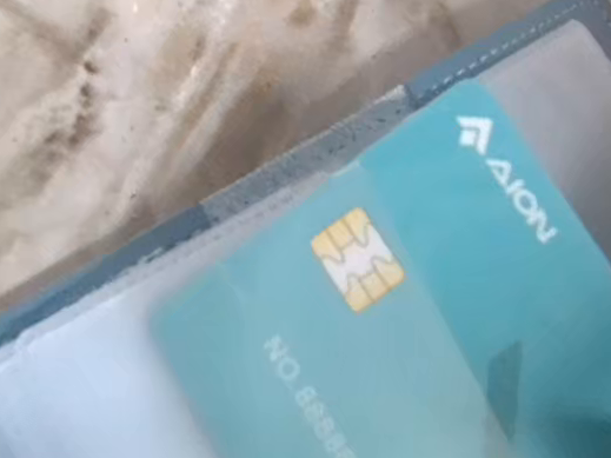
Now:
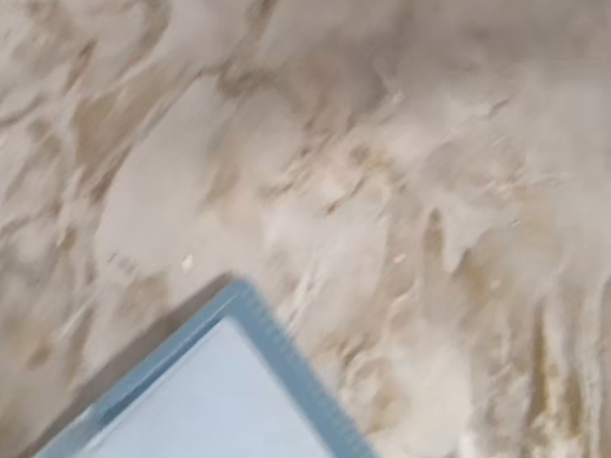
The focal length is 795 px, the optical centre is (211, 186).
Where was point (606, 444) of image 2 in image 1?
out of view
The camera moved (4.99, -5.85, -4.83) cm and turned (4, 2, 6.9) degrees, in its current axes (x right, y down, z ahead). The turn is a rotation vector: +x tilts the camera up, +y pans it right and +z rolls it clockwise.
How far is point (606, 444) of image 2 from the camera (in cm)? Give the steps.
Same point in image 1: out of view, so can't triangulate
Estimated depth: about 26.7 cm
